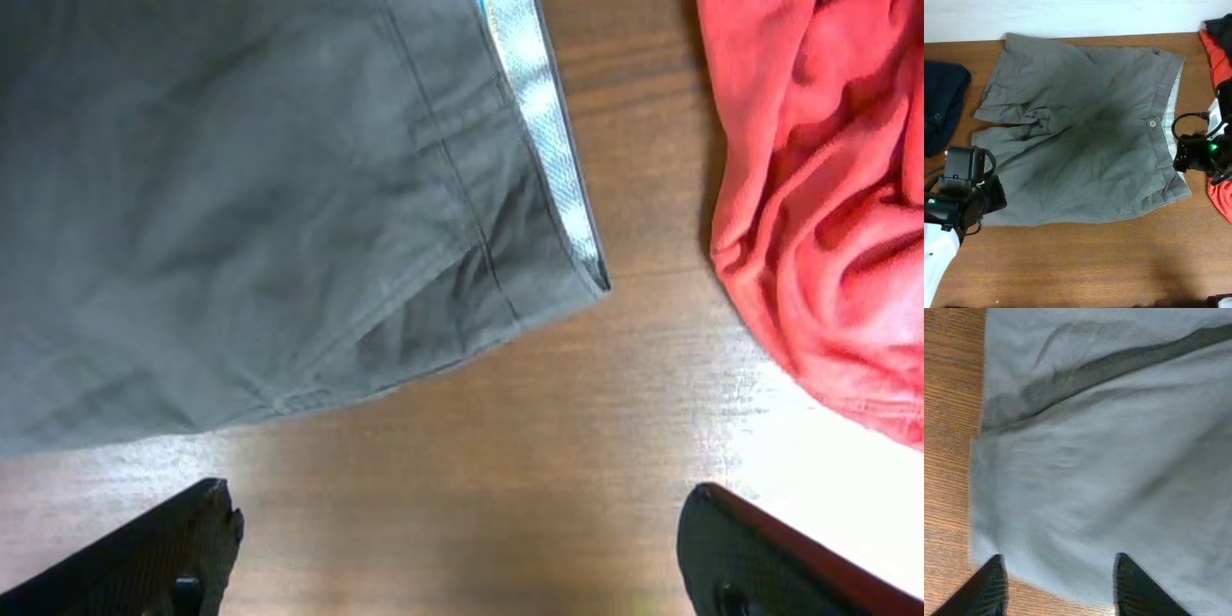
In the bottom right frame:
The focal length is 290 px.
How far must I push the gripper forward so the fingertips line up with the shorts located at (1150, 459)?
12.8 cm.
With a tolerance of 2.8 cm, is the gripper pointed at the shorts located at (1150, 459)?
No.
